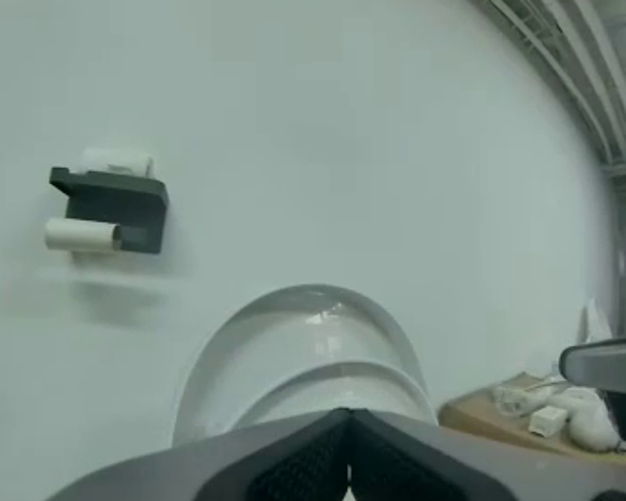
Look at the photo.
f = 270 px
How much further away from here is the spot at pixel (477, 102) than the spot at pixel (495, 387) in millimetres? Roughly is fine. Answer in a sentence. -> It's 162 millimetres farther away.
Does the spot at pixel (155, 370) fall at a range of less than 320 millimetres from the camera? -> No
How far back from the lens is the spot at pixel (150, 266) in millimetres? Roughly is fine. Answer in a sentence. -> The spot at pixel (150, 266) sits about 425 millimetres away.
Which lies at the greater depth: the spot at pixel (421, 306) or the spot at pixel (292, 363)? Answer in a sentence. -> The spot at pixel (421, 306) is more distant.
